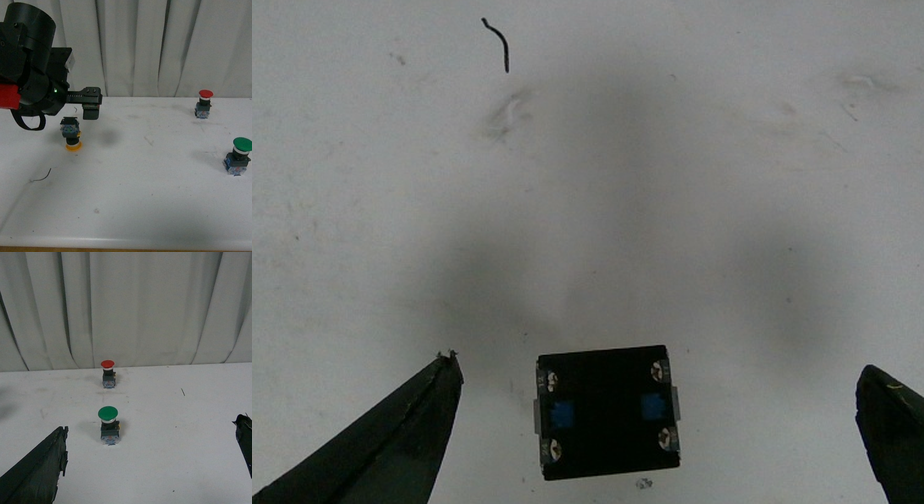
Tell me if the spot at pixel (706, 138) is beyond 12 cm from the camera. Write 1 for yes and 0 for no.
1

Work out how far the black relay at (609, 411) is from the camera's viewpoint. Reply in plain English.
Along the camera's viewing axis, the black relay at (609, 411) is 11.6 cm out.

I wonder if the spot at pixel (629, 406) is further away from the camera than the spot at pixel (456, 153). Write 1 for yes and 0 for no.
0

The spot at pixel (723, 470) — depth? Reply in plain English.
The spot at pixel (723, 470) has a depth from the camera of 17.8 cm.

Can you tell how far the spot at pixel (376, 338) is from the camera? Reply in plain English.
The camera is separated from the spot at pixel (376, 338) by 19.5 cm.

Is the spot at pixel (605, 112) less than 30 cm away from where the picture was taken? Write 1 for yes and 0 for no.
1

